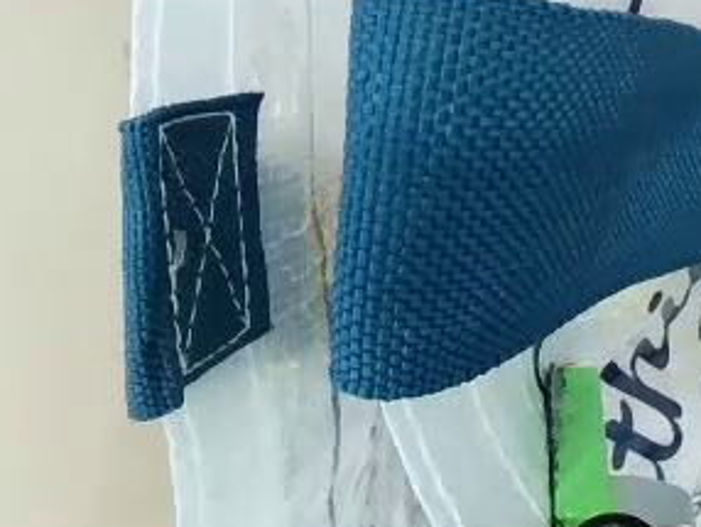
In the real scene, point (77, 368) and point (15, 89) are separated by 7.4 in, point to point.
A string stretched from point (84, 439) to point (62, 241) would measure 5.5 in.
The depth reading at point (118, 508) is 23.2 in.
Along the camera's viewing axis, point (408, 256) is 3.5 in out.
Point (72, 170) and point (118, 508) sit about 9.1 in from each other.
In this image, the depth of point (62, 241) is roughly 21.8 in.
